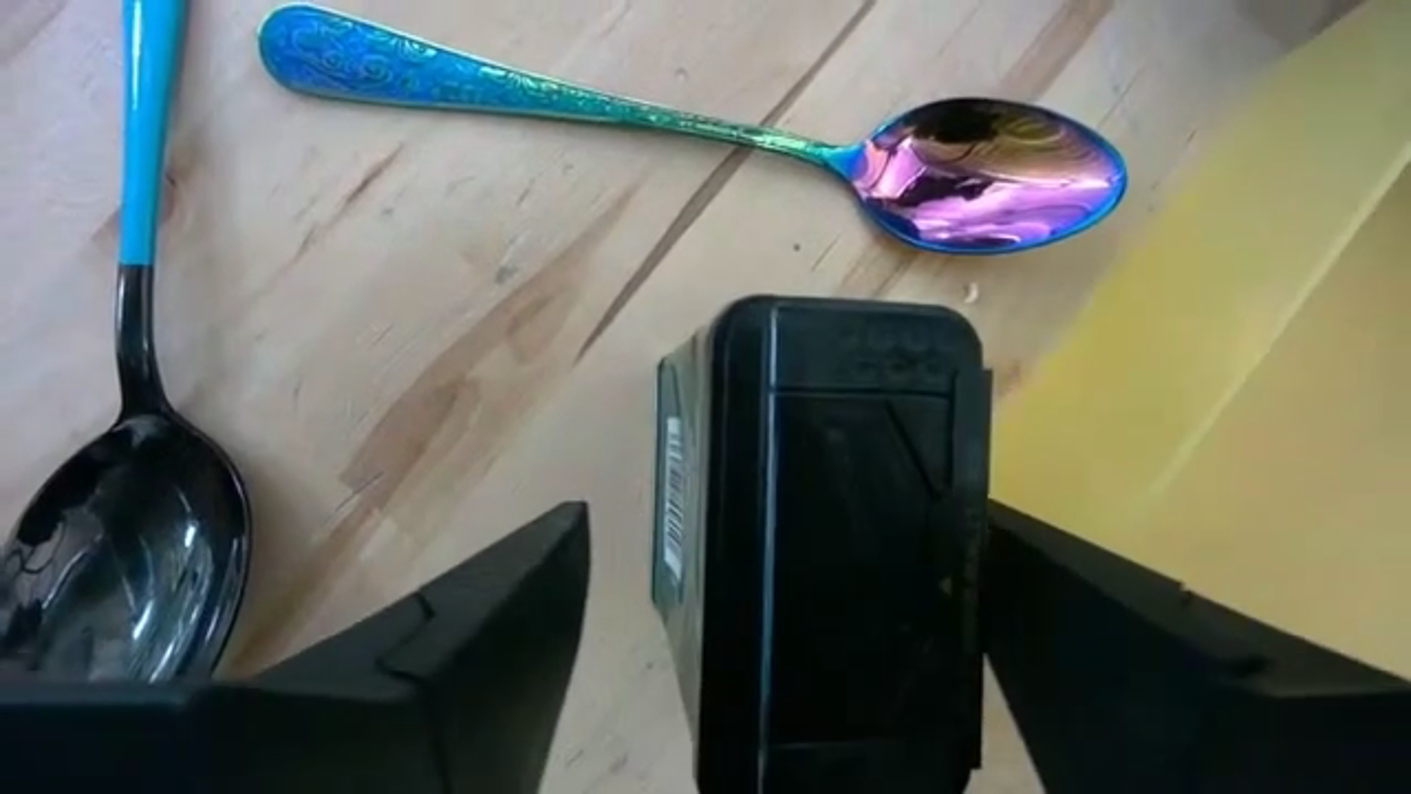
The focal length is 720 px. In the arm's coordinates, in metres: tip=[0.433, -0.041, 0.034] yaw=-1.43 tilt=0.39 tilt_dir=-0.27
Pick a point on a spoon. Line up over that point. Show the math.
Spoon: at (124, 559)
Where the gripper would land: (778, 528)
Offset right in the picture: about -0.108 m
Offset up in the picture: about -0.008 m
Picture right, in the arm's axes = (cos(yaw), sin(yaw)) = (cos(-1.43), sin(-1.43)) = (0.140, -0.990)
Picture up, in the arm's axes = (-sin(yaw), cos(yaw)) = (0.990, 0.140)
Move = offset right * picture right + offset up * picture up = -0.108 * (0.140, -0.990) + (-0.008) * (0.990, 0.140) = (-0.023, 0.106) m
New position = tip + move = (0.433, -0.041) + (-0.023, 0.106) = (0.410, 0.065) m
Distance to move = sqrt((-0.023)^2 + 0.106^2) = 0.108 m
Already lined up (within 0.02 m)? 0.108 >= 0.02, so no
